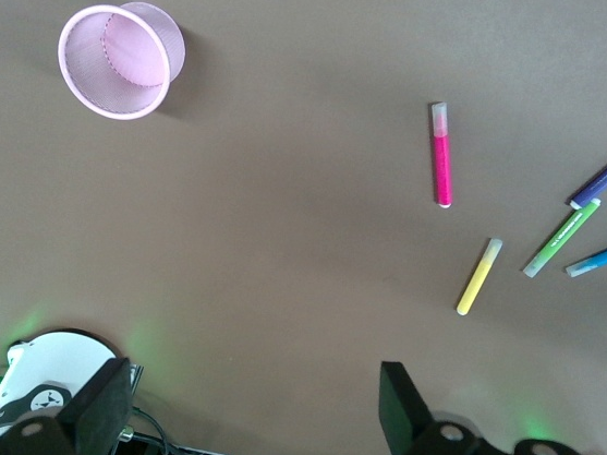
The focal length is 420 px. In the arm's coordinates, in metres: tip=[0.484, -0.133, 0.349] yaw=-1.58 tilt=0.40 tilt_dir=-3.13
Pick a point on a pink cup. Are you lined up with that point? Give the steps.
Pink cup: pixel (118, 61)
Going straight down, the gripper lands at: (268, 133)
Error right in the picture ~ -0.151 m
Error up in the picture ~ 0.083 m
Picture right, in the arm's axes = (cos(yaw), sin(yaw)) = (cos(-1.58), sin(-1.58)) = (-0.009, -1.000)
Picture up, in the arm's axes = (-sin(yaw), cos(yaw)) = (1.000, -0.009)
Move = error right * picture right + error up * picture up = -0.151 * (-0.009, -1.000) + 0.083 * (1.000, -0.009) = (0.084, 0.150) m
Goal = tip + move = (0.484, -0.133) + (0.084, 0.150) = (0.568, 0.017) m
Distance to move = sqrt(0.084**2 + 0.150**2) = 0.172 m
Lined up (within 0.02 m)? 0.172 >= 0.02, so no
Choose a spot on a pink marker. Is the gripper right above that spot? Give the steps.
Pink marker: pixel (439, 156)
Going straight down, the gripper lands at: (268, 133)
Error right in the picture ~ 0.199 m
Error up in the picture ~ -0.031 m
Picture right, in the arm's axes = (cos(yaw), sin(yaw)) = (cos(-1.58), sin(-1.58)) = (-0.009, -1.000)
Picture up, in the arm's axes = (-sin(yaw), cos(yaw)) = (1.000, -0.009)
Move = error right * picture right + error up * picture up = 0.199 * (-0.009, -1.000) + (-0.031) * (1.000, -0.009) = (-0.033, -0.199) m
Goal = tip + move = (0.484, -0.133) + (-0.033, -0.199) = (0.451, -0.332) m
Distance to move = sqrt((-0.033)**2 + (-0.199)**2) = 0.202 m
Lined up (within 0.02 m)? 0.202 >= 0.02, so no
